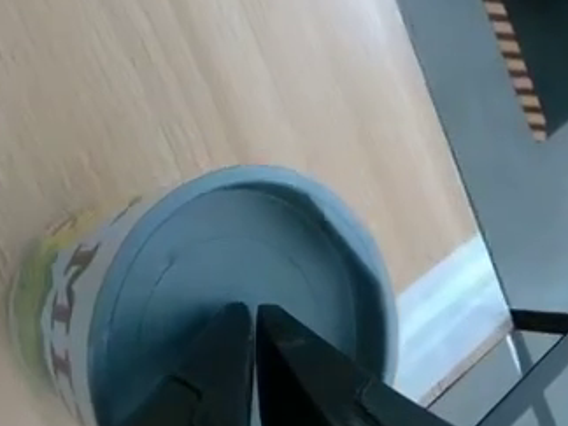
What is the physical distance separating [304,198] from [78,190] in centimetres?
8.3

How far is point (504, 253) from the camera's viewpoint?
1787 millimetres

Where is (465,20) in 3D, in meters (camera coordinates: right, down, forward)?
(0.519, -0.559, 1.766)

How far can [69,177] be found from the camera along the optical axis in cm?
16.3

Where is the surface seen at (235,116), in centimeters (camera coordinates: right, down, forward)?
(-1.7, -3.3, 19.7)

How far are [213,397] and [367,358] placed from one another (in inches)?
2.33

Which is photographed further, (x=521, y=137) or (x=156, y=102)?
(x=521, y=137)

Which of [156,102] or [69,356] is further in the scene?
[156,102]

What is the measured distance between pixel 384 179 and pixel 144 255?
152mm

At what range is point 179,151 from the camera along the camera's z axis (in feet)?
0.60

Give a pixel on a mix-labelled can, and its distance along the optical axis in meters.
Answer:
(209, 302), 0.106 meters

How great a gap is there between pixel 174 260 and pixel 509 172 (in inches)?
73.42

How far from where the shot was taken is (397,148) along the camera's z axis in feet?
0.79

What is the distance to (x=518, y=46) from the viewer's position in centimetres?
189.0

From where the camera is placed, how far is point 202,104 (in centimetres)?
19.0

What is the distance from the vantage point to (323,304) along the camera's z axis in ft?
0.39

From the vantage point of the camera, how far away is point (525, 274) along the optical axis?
183.8cm

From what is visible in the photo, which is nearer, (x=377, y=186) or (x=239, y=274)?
(x=239, y=274)
